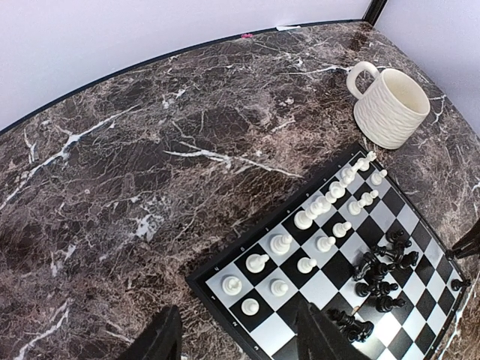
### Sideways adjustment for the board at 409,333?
right by 20.2 cm

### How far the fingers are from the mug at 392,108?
about 32.3 cm

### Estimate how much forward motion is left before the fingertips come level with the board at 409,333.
about 6.3 cm

